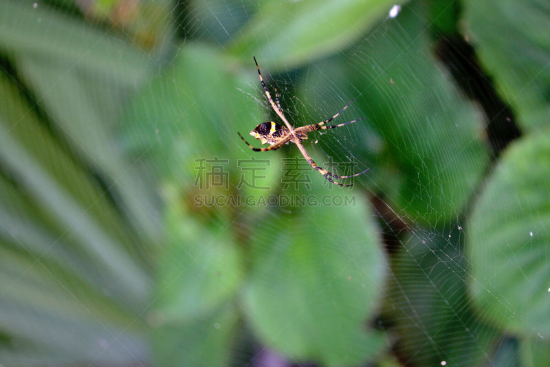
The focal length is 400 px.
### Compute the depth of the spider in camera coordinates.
0.118 m

